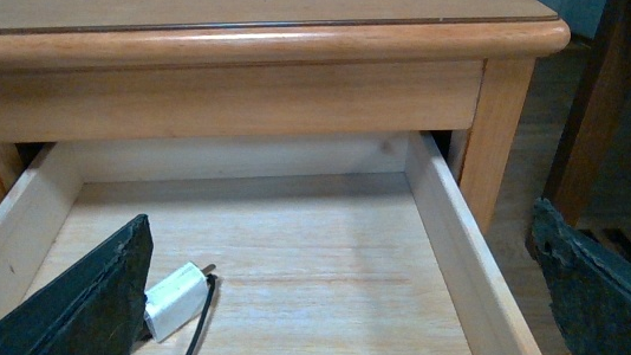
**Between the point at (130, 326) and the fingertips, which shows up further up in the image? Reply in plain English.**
In the image, the fingertips appear further up.

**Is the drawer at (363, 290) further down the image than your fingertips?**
Yes.

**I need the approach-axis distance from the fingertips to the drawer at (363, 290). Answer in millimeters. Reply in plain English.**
The gripper's remaining advance to be level with the drawer at (363, 290) is 170 mm.

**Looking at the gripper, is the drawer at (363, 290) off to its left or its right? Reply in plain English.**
With the gripper as reference, the drawer at (363, 290) sits to the right.

